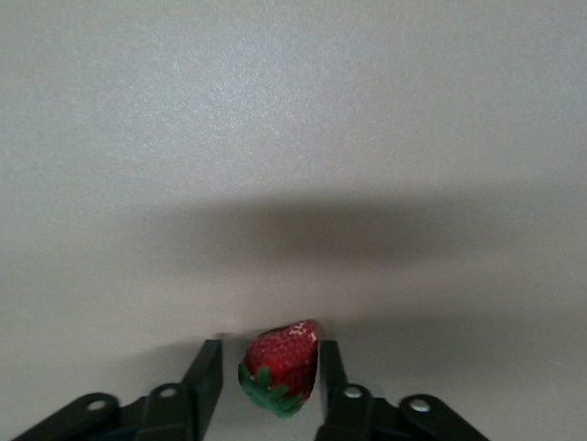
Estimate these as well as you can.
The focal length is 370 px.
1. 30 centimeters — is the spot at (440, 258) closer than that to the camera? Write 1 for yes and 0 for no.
1
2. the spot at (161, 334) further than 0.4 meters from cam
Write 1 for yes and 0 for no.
0
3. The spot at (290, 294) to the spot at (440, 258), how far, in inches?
Roughly 2.5 inches.
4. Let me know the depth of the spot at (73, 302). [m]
Roughly 0.157 meters.
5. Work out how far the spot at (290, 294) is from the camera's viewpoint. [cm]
Roughly 15.8 centimeters.
